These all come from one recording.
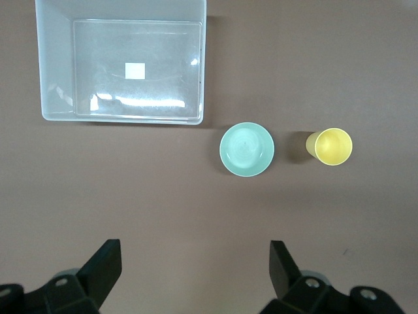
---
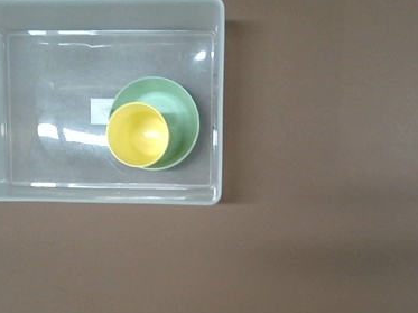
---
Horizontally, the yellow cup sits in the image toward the left.
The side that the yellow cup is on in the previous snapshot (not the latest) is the right.
